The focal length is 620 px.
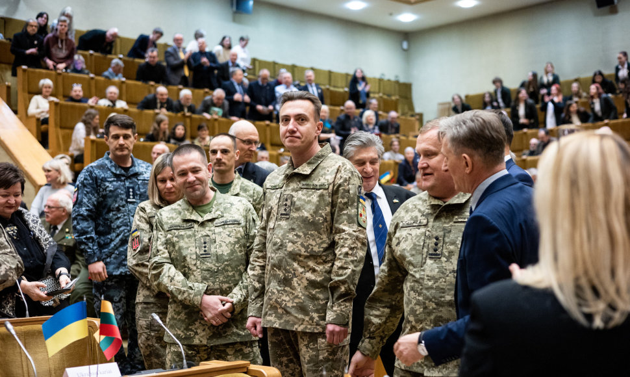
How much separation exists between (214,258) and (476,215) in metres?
1.40

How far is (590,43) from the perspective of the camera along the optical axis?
44.9ft

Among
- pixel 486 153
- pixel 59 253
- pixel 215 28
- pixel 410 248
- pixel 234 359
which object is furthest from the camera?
pixel 215 28

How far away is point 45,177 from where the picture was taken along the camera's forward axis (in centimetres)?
604

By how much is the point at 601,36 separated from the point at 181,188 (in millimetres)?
13190

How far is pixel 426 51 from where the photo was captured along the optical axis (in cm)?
1655

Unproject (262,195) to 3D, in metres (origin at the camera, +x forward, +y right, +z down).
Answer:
(3.25, -0.28, 0.04)

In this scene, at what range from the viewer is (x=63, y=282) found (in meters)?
2.89

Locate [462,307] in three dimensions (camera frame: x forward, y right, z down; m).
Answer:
(1.58, 0.38, 0.31)

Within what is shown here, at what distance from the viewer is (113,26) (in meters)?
12.3

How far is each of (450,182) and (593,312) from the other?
3.90ft

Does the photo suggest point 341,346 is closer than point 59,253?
Yes

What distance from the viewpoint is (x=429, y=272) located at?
1.96 metres

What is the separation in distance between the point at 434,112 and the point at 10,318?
47.4ft

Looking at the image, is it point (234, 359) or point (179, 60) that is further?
point (179, 60)

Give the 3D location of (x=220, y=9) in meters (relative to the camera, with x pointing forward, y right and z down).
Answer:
(13.74, -2.11, -3.99)

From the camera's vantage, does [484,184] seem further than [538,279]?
Yes

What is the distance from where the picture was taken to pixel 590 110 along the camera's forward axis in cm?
1138

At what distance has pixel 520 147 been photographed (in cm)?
1164

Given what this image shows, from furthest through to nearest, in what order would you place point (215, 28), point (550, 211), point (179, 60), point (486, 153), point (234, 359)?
point (215, 28)
point (179, 60)
point (234, 359)
point (486, 153)
point (550, 211)

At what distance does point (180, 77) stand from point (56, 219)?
5927 mm

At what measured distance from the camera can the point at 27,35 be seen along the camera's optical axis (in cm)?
881

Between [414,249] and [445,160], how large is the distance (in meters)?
0.32
